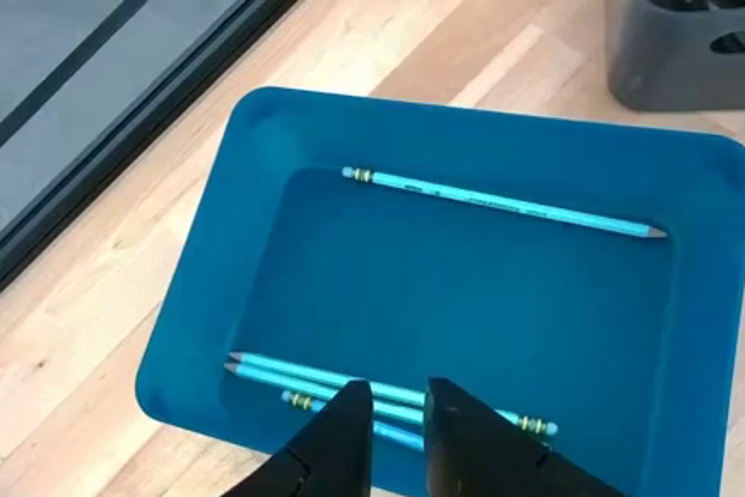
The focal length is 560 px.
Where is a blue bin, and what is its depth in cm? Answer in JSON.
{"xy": [395, 287], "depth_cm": 32.5}
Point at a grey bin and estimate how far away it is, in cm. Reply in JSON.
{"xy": [703, 53], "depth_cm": 27.3}
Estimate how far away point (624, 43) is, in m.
0.287
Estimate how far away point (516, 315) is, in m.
0.306
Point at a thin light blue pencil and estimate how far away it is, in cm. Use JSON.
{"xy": [557, 214], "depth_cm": 31.0}
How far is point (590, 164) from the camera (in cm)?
28.0
